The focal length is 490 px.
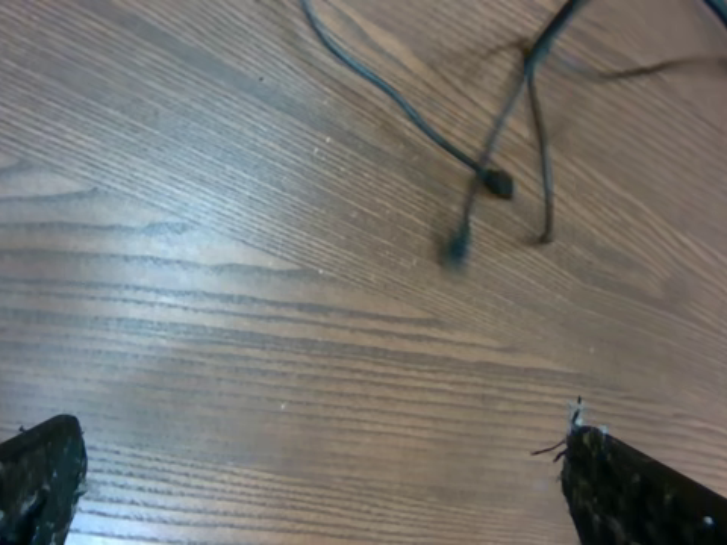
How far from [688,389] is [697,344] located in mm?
45

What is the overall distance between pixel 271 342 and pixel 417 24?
0.754ft

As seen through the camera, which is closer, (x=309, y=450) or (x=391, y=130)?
(x=309, y=450)

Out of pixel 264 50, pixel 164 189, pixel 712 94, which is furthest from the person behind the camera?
pixel 712 94

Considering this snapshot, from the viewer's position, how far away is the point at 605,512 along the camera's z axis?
0.086 m

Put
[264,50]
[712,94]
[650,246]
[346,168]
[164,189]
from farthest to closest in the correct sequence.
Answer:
[712,94]
[650,246]
[346,168]
[264,50]
[164,189]

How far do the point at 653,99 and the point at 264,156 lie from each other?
1.235 ft

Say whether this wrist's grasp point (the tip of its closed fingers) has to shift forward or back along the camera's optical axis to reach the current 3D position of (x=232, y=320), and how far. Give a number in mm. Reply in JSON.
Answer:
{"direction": "forward", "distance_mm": 177}

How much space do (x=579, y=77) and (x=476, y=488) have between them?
33.2cm

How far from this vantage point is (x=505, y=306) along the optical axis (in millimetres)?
373

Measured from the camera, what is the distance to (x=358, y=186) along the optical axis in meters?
0.310

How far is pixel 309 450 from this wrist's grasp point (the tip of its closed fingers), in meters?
0.217

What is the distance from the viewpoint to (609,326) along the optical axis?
0.434 m

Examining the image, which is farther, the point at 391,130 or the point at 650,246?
the point at 650,246

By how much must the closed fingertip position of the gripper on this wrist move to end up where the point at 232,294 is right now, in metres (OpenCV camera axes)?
(-0.067, -0.022, 0.177)

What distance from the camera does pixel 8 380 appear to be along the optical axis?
220 mm

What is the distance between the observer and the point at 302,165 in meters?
0.292

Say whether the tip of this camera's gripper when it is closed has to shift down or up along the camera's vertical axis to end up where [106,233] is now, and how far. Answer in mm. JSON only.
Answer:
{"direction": "up", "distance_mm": 53}

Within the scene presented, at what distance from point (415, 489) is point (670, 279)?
0.320 m

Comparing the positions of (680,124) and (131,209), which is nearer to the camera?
(131,209)

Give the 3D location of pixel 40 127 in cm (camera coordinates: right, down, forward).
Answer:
(-15.5, -6.9, 22.5)

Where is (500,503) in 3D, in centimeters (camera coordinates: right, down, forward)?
(10.2, 17.3, 37.4)

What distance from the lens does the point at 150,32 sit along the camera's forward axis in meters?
0.249

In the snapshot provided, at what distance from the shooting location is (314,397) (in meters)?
0.297

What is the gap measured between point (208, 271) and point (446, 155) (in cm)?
18.1

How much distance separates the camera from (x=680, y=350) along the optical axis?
1.592ft

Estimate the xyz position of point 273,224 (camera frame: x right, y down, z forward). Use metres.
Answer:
(-0.053, -0.028, 0.283)
